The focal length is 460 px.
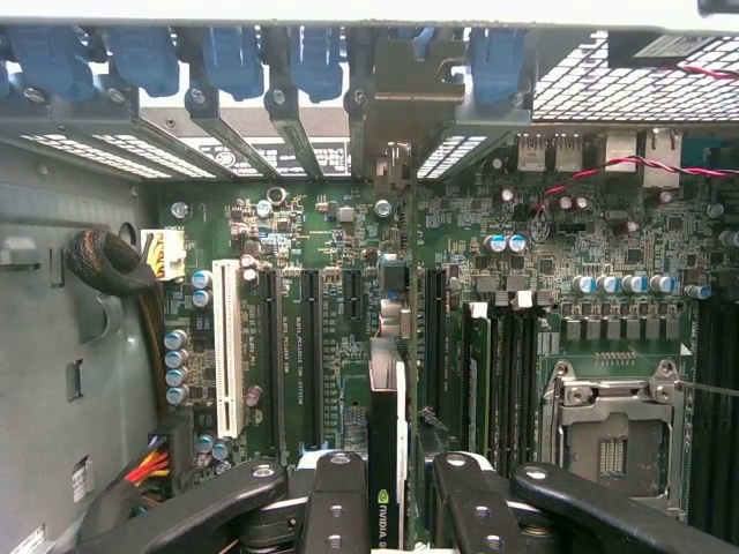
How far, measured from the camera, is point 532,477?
9.7 cm

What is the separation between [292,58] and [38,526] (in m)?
0.17

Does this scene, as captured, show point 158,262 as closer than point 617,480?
Yes

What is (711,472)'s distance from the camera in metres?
0.24

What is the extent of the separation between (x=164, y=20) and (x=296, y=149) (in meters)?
0.08

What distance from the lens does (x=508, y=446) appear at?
234mm

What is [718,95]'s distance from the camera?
158 mm

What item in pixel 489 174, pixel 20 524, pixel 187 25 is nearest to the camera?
pixel 187 25

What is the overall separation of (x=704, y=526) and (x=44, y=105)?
1.120 feet

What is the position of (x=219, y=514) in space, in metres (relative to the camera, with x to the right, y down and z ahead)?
(-0.028, 0.043, 0.084)

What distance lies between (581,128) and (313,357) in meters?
0.16

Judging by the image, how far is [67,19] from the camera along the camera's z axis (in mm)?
74

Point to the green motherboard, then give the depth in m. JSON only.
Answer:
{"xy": [576, 231], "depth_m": 0.228}

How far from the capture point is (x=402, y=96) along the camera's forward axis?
11.1cm

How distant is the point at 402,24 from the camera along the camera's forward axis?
77 millimetres

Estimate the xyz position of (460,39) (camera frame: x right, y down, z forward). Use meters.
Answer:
(0.022, -0.057, 0.107)

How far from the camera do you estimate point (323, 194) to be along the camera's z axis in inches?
8.87

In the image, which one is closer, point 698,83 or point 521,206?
point 698,83
